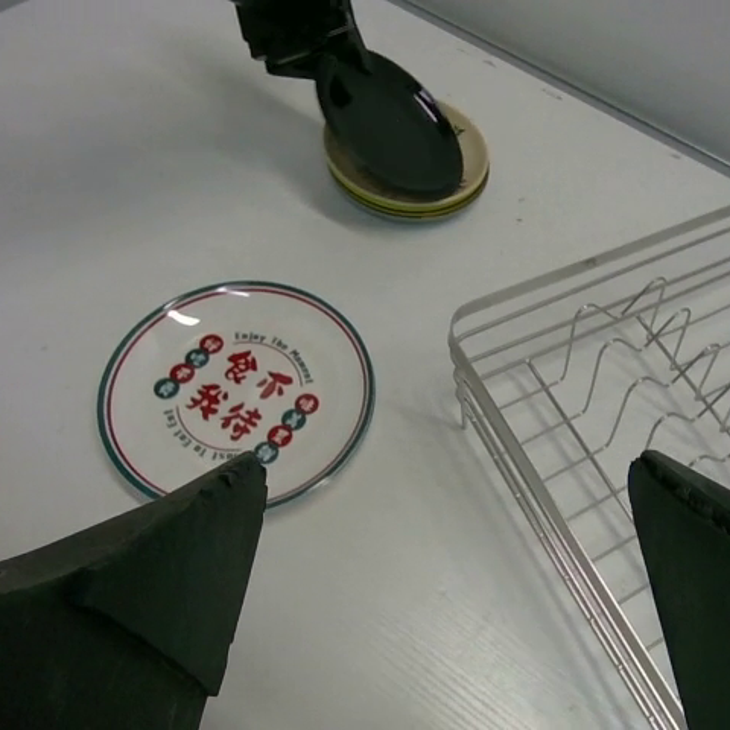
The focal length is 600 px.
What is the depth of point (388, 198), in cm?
49.9
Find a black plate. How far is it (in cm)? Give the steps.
Location: (382, 114)
Edge pixels: (344, 61), (441, 197)
Size in the image = √((441 − 344)² + (197 − 61)²) = 167 px
Physical size ≈ 13.5 cm
Distance = focal length × physical size / size in the image = 600 × 13.5 / 167 = 48.5 cm
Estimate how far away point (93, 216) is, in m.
0.480
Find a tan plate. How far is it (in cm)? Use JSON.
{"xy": [356, 181], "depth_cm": 50.3}
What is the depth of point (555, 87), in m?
0.658
